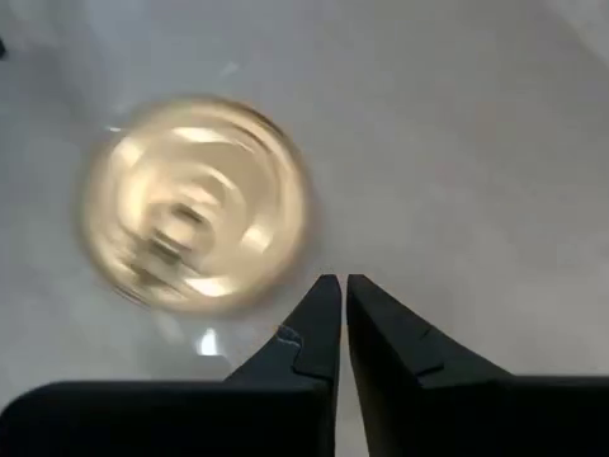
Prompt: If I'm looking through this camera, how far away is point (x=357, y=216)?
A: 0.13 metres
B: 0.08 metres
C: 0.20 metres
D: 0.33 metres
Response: C

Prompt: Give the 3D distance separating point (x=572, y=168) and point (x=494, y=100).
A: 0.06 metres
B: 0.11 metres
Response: A

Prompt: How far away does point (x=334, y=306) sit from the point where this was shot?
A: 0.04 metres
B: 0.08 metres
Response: B

